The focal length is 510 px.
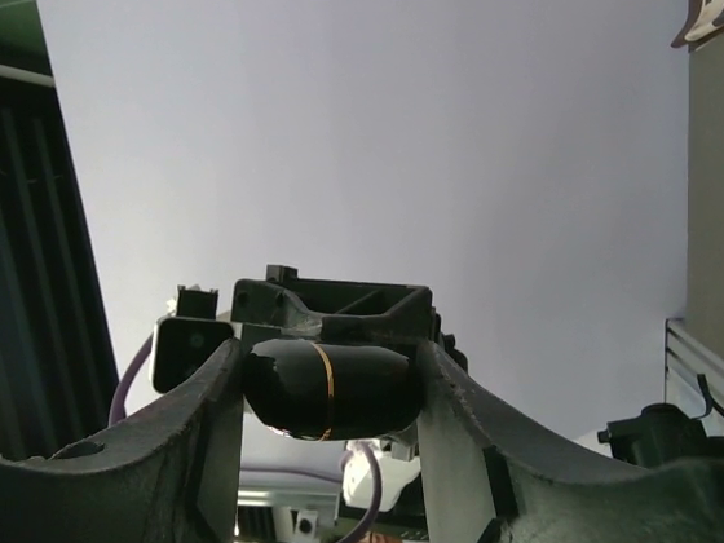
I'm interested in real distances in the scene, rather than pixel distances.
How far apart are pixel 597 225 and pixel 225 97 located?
57.3 cm

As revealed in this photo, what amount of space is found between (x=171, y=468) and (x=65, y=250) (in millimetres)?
2783

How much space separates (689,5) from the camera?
60.0 centimetres

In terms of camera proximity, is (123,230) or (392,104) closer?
(392,104)

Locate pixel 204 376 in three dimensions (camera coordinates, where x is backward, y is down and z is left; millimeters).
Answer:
(-110, 23, 34)

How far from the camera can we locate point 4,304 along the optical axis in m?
2.19

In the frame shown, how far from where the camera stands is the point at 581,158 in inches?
27.04

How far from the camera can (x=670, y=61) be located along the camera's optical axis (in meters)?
0.64

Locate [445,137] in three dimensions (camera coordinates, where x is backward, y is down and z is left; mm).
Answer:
(-719, -188, -117)

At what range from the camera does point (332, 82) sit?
28.92 inches

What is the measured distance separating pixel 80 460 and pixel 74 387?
295.2 cm

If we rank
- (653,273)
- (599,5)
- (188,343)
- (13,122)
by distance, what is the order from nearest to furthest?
(188,343) → (599,5) → (653,273) → (13,122)

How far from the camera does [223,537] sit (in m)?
0.09

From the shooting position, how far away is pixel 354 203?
0.76 meters

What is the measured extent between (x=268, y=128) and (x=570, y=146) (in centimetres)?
43.2

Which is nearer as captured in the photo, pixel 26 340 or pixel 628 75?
pixel 628 75

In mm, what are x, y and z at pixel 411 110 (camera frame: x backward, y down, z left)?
(-721, -227, -70)

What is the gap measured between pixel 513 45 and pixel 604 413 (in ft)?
1.77

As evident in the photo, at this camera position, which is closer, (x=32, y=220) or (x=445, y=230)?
(x=445, y=230)

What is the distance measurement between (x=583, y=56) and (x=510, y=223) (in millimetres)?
232

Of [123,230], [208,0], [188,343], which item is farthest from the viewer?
[123,230]

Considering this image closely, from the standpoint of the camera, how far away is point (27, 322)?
2.31 m

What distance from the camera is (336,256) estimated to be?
2.577ft
